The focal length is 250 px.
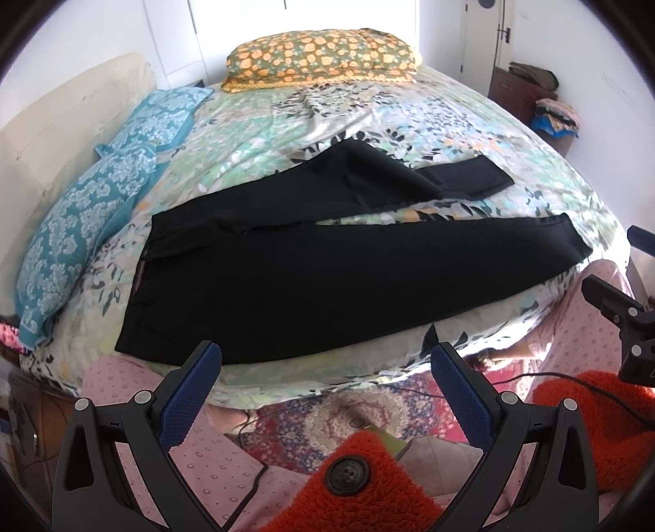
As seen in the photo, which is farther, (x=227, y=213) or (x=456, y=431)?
(x=456, y=431)

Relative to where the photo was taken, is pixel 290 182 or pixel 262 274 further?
pixel 290 182

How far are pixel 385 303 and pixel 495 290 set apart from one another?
0.18 metres

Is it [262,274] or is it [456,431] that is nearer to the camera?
[262,274]

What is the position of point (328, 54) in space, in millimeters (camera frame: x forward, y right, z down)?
(823, 17, -969)

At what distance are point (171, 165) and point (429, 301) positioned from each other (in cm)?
81.9

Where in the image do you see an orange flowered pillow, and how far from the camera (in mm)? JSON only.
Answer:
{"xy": [324, 61], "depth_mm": 856}

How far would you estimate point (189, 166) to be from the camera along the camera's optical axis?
0.64 meters

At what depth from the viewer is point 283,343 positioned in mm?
313

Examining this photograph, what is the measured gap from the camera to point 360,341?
308 millimetres

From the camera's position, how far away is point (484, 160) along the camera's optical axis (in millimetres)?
514

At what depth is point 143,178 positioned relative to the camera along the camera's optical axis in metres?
0.60

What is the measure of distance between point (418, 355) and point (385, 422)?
43.6cm

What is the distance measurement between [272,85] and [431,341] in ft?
4.21

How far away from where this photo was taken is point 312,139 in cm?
63.8

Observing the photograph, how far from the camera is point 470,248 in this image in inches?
14.53

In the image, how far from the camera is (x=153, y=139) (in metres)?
0.71

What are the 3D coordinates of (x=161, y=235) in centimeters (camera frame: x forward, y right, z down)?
(45.5, -34.7, -7.6)
